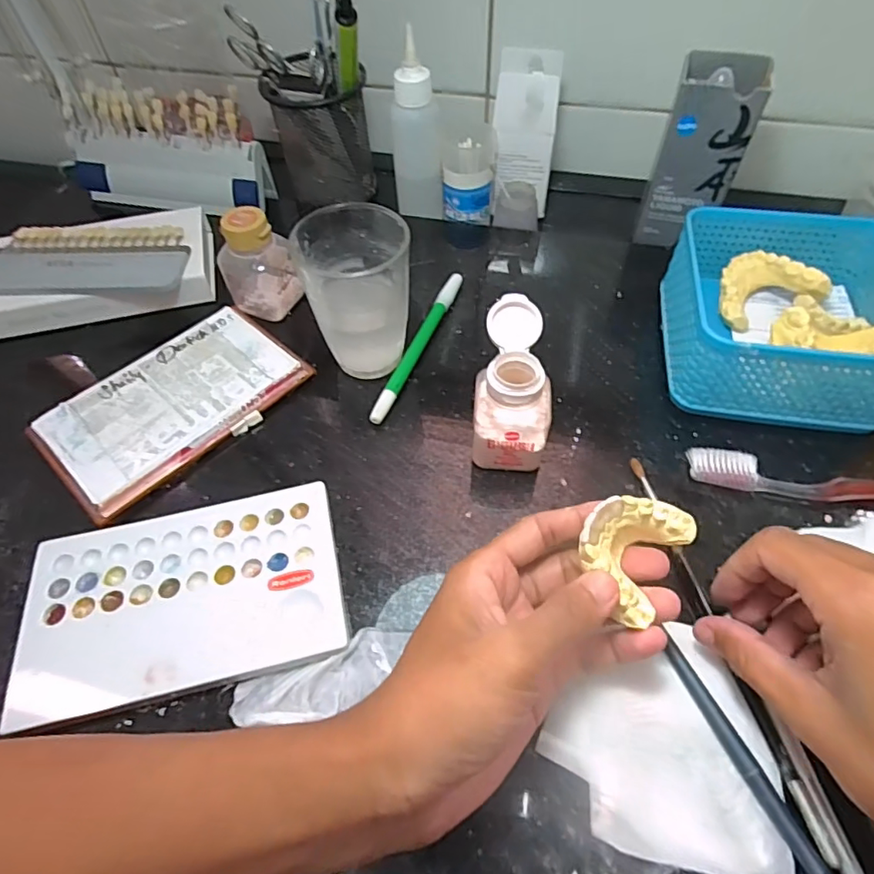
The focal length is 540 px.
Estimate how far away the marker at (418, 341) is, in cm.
37.7
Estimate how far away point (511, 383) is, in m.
0.288
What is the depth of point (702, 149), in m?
0.383
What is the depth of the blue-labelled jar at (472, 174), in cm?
46.5
